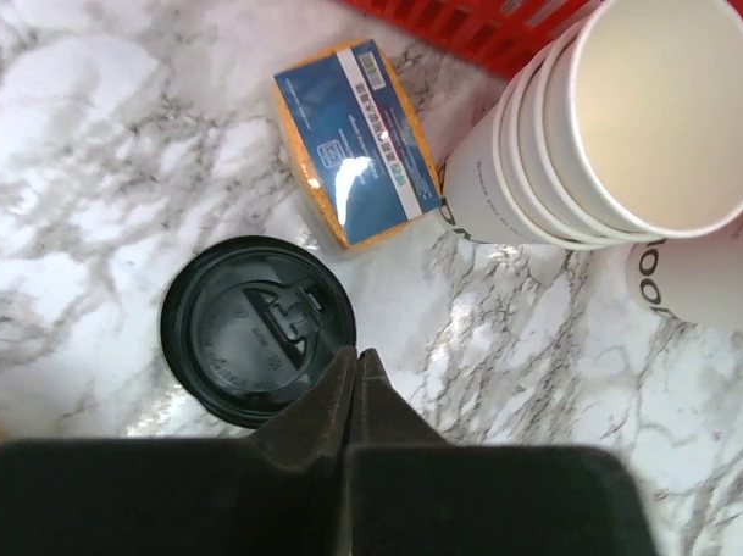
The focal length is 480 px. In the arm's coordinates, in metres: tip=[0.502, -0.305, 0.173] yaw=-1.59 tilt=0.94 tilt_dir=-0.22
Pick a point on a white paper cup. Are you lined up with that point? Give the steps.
White paper cup: pixel (656, 103)
Spot straight below the gripper: (313, 342)
Offset right in the image ≈ 0.132 m
Offset up in the image ≈ 0.103 m
Image right, in the arm's axes = (cos(yaw), sin(yaw)) = (cos(-1.59), sin(-1.59)) = (-0.019, -1.000)
Image up, in the arm's axes = (-sin(yaw), cos(yaw)) = (1.000, -0.019)
Move = offset right × image right + offset up × image up = 0.132 × (-0.019, -1.000) + 0.103 × (1.000, -0.019) = (0.100, -0.134) m
Goal = tip + move = (0.502, -0.305) + (0.100, -0.134) = (0.602, -0.439) m
Distance to move = √(0.100² + (-0.134)²) = 0.167 m
Lined up (within 0.02 m)? 0.167 ≥ 0.02, so no
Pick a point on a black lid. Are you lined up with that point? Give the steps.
Black lid: pixel (258, 316)
Spot straight below the gripper: (313, 342)
Offset right in the image ≈ -0.028 m
Offset up in the image ≈ 0.013 m
Image right, in the arm's axes = (cos(yaw), sin(yaw)) = (cos(-1.59), sin(-1.59)) = (-0.019, -1.000)
Image up, in the arm's axes = (-sin(yaw), cos(yaw)) = (1.000, -0.019)
Move = offset right × image right + offset up × image up = -0.028 × (-0.019, -1.000) + 0.013 × (1.000, -0.019) = (0.014, 0.028) m
Goal = tip + move = (0.502, -0.305) + (0.014, 0.028) = (0.516, -0.277) m
Distance to move = √(0.014² + 0.028²) = 0.031 m
Lined up (within 0.02 m)? 0.031 ≥ 0.02, so no
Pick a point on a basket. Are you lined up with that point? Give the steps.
Basket: pixel (499, 35)
Spot straight below the gripper: (313, 342)
Offset right in the image ≈ 0.101 m
Offset up in the image ≈ 0.171 m
Image right, in the arm's axes = (cos(yaw), sin(yaw)) = (cos(-1.59), sin(-1.59)) = (-0.019, -1.000)
Image up, in the arm's axes = (-sin(yaw), cos(yaw)) = (1.000, -0.019)
Move = offset right × image right + offset up × image up = 0.101 × (-0.019, -1.000) + 0.171 × (1.000, -0.019) = (0.169, -0.104) m
Goal = tip + move = (0.502, -0.305) + (0.169, -0.104) = (0.671, -0.409) m
Distance to move = √(0.169² + (-0.104)²) = 0.198 m
Lined up (within 0.02 m)? 0.198 ≥ 0.02, so no
